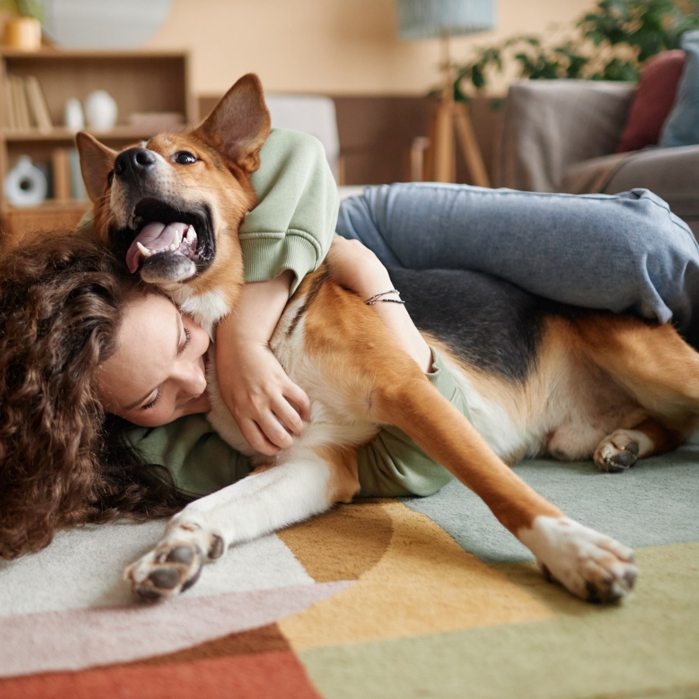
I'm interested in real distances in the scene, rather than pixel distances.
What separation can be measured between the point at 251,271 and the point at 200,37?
481cm

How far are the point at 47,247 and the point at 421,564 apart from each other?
0.95 metres

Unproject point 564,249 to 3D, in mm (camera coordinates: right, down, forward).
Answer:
(554, -258, 1849)

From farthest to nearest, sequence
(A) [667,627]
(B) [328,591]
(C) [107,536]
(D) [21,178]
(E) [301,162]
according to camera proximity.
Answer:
(D) [21,178]
(E) [301,162]
(C) [107,536]
(B) [328,591]
(A) [667,627]

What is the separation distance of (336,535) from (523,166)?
3.00 meters

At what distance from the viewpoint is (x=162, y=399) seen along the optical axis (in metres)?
1.47

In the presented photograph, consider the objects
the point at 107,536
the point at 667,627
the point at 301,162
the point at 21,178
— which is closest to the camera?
the point at 667,627

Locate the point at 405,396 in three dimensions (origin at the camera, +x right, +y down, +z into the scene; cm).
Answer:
(11, 9, 136)

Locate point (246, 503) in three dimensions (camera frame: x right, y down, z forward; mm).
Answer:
(-199, 299, 1390)

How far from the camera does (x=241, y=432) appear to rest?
1.56m

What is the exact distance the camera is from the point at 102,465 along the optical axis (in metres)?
1.53

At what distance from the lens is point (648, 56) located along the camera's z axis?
442 cm

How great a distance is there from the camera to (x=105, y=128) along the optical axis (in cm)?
520

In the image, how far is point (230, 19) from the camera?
5.70 m

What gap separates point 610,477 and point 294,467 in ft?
2.63

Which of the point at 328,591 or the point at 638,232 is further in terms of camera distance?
the point at 638,232

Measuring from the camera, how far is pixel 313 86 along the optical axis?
5859mm

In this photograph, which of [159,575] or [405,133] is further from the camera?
[405,133]

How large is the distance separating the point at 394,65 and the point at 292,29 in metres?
0.87

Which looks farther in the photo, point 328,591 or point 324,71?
point 324,71

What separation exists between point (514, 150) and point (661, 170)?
1.46 meters

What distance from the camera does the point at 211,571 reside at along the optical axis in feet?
4.00

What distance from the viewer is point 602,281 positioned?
181cm
